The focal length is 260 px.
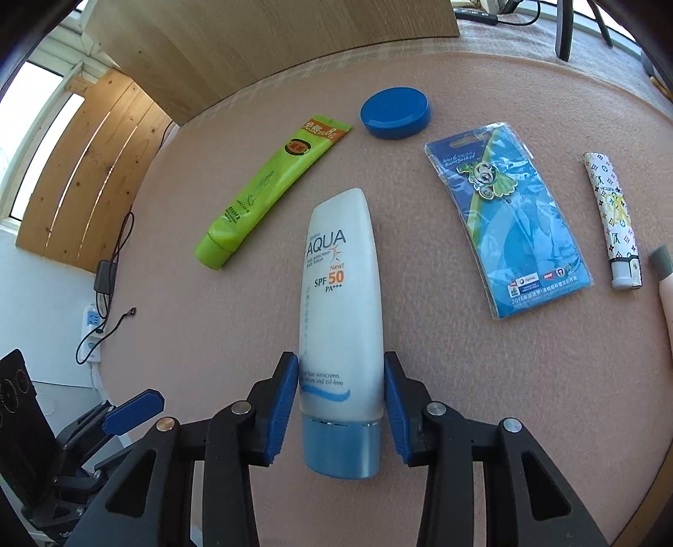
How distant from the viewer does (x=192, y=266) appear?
227mm

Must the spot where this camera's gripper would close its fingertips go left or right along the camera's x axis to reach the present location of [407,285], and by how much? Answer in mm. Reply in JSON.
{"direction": "right", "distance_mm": 34}

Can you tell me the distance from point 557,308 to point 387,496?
13.0 cm

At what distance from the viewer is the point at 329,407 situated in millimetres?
99

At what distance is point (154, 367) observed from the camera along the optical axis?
0.764 ft

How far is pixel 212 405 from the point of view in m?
0.18

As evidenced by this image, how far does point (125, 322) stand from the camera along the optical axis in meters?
0.30

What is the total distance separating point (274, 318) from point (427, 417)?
0.388ft

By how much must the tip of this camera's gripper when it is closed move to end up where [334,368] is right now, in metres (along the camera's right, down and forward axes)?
(-0.002, -0.006, -0.028)

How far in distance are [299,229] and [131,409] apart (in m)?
0.17

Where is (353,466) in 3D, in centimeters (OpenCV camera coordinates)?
(0.6, 7.3, 9.1)

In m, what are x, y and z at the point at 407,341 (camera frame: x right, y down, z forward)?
(0.035, 0.024, 0.124)

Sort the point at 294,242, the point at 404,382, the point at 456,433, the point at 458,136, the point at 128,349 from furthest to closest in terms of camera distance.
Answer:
the point at 128,349 → the point at 294,242 → the point at 458,136 → the point at 404,382 → the point at 456,433

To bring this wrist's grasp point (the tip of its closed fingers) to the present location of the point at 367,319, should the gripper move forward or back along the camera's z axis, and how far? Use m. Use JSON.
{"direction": "back", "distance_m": 0.023}

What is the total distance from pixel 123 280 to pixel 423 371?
0.48 meters

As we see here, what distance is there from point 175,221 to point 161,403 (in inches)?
9.10

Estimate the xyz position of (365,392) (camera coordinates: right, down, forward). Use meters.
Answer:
(0.011, 0.040, 0.098)

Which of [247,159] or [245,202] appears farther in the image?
[247,159]

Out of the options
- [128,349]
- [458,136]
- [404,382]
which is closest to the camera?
[404,382]

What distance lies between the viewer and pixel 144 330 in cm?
26.1

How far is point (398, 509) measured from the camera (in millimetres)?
102

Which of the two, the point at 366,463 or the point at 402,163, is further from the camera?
the point at 402,163

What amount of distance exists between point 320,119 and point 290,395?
0.20 metres

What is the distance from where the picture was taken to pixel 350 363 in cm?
10.1

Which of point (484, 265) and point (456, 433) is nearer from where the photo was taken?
point (456, 433)

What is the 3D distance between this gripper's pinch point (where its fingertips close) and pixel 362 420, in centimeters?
3.8

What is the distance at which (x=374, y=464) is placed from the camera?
9.4 centimetres
